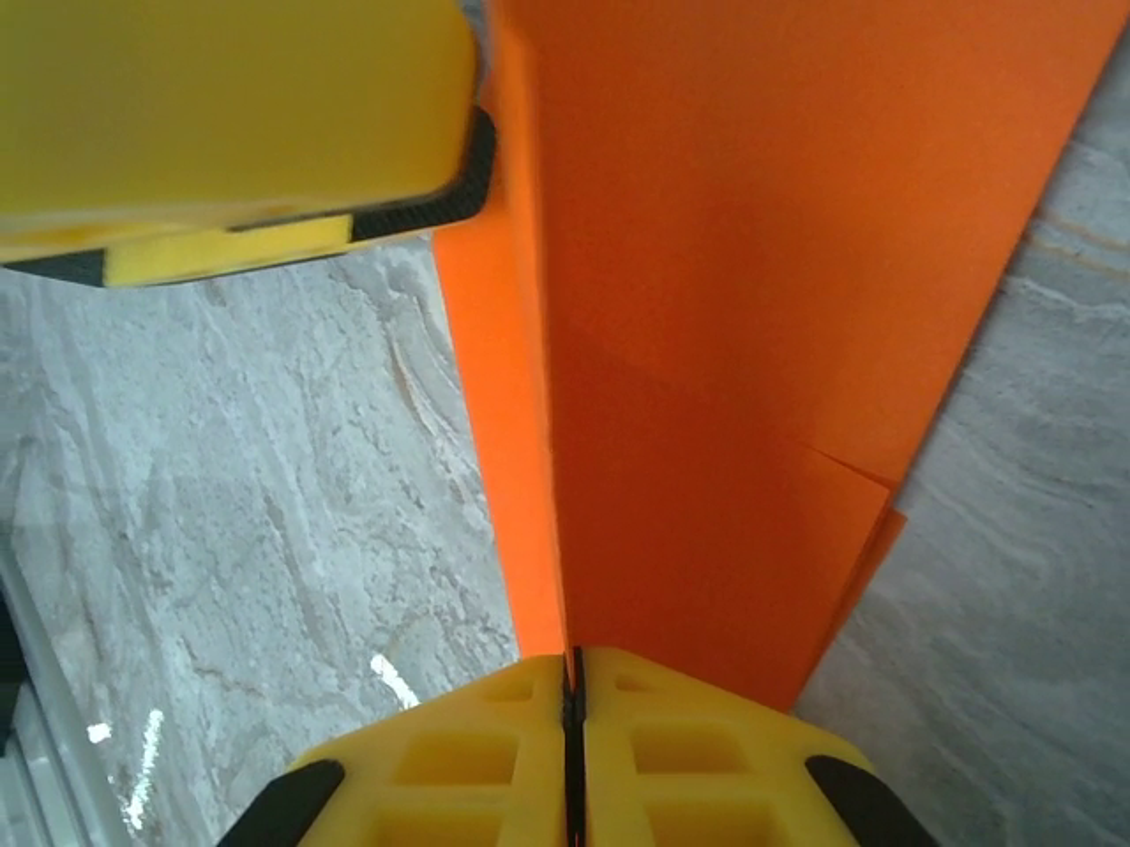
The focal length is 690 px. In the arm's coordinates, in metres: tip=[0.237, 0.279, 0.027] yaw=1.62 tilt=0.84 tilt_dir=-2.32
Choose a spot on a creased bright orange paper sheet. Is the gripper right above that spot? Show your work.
Creased bright orange paper sheet: at (779, 194)
Going straight down, the gripper lands at: (632, 665)
Error right in the picture ≈ 0.028 m
Error up in the picture ≈ 0.064 m
Picture right, in the arm's axes = (cos(yaw), sin(yaw)) = (cos(1.62), sin(1.62)) = (-0.049, 0.999)
Picture up, in the arm's axes = (-sin(yaw), cos(yaw)) = (-0.999, -0.049)
Move = error right × picture right + error up × picture up = 0.028 × (-0.049, 0.999) + 0.064 × (-0.999, -0.049) = (-0.065, 0.025) m
Target = tip + move = (0.237, 0.279) + (-0.065, 0.025) = (0.172, 0.304) m
Distance to move = √((-0.065)² + 0.025²) = 0.070 m
Lined up (within 0.02 m)? 0.070 ≥ 0.02, so no
